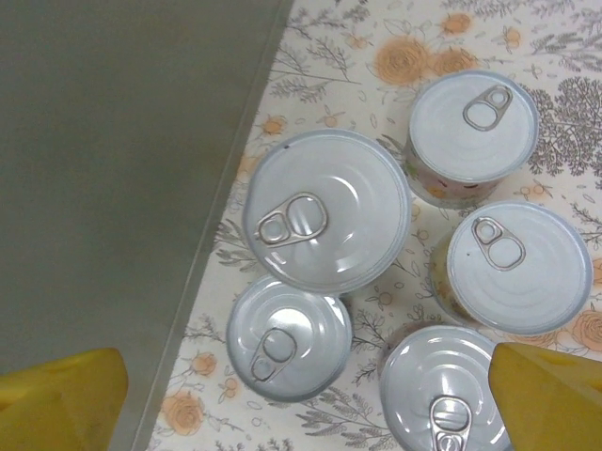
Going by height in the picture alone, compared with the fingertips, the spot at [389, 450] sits lower.
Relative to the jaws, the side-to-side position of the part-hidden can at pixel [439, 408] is 0.072 m right.
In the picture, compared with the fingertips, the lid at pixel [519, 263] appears higher.
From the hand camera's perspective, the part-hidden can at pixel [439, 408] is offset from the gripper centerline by 0.099 m down.
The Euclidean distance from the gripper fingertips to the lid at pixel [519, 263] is 0.161 m.
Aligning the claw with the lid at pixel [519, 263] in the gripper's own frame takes 0.119 m right and 0.033 m down.
